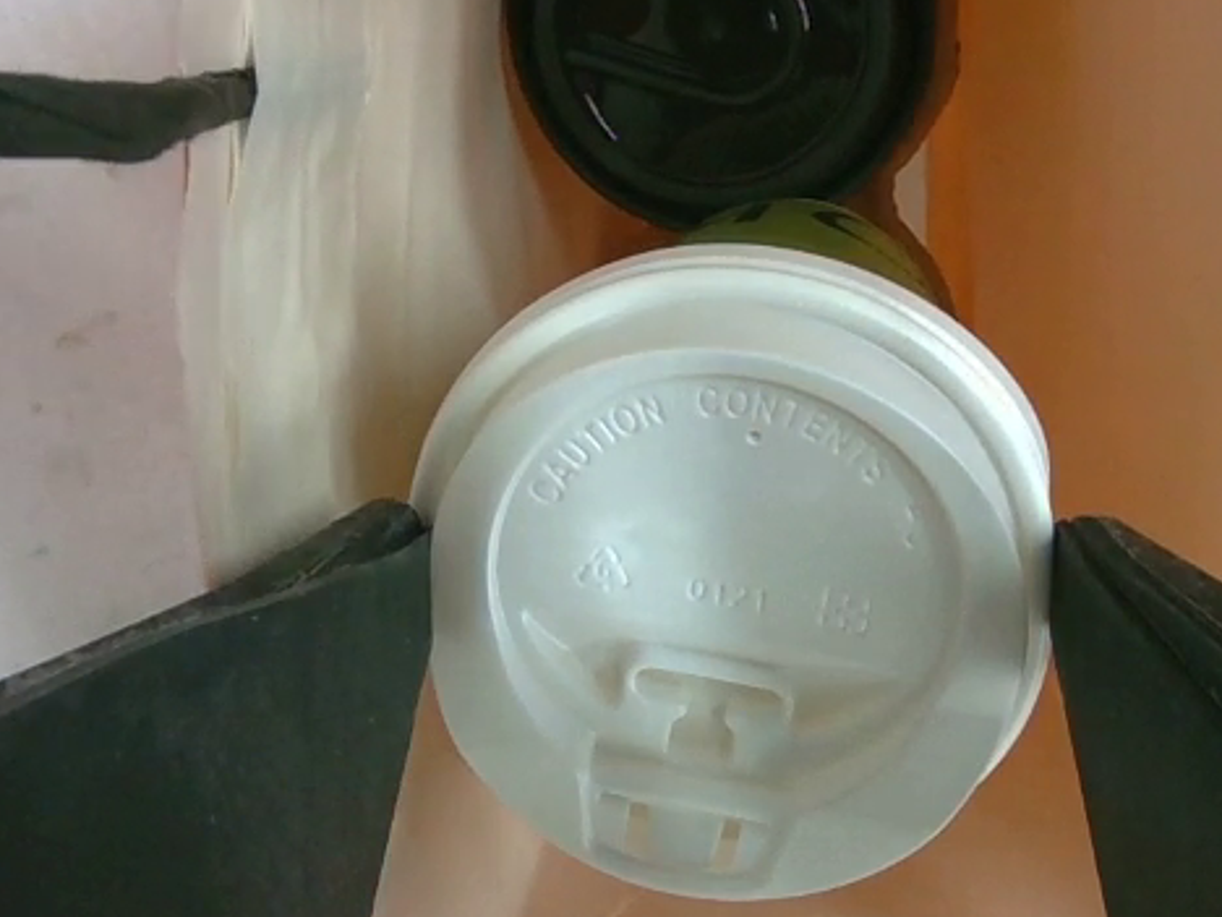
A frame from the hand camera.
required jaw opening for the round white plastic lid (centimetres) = 7.6
